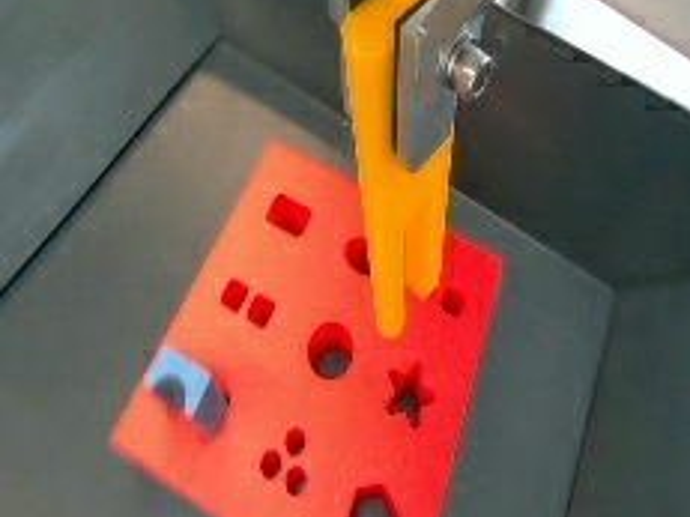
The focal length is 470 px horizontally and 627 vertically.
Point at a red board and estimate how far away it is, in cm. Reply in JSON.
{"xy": [297, 464], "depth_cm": 33.1}
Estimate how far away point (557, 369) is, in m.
0.420
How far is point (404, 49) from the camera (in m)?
0.117
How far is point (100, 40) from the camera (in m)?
0.480
